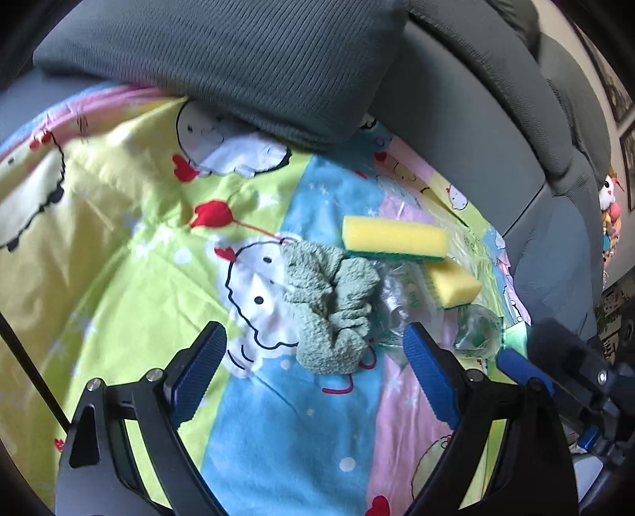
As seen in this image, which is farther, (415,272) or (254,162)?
(254,162)

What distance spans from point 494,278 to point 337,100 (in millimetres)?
475

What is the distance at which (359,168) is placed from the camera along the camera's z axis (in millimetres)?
371

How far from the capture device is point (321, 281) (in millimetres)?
160

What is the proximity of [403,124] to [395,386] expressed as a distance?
0.46 meters

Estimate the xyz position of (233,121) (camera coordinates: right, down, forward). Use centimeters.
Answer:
(-11.6, -18.9, 28.4)

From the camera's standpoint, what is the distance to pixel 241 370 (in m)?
0.13

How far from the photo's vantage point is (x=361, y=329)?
156 mm

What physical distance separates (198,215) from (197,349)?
0.13 metres

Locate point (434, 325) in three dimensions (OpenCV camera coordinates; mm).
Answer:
(93, 53, 172)

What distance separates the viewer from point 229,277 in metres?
0.15

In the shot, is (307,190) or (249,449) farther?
(307,190)

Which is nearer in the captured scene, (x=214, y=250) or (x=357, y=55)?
(x=214, y=250)

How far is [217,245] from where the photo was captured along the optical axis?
0.16 meters

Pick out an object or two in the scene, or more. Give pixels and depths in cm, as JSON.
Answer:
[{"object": "crumpled green cloth", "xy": [333, 306], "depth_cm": 16.4}, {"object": "cartoon-print sheet", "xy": [278, 437], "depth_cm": 11.5}, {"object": "grey cushion", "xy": [246, 68], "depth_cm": 18.7}]

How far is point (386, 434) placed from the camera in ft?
0.48

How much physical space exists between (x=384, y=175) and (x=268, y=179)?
0.27 meters

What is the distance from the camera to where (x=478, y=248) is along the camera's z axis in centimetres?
46.7
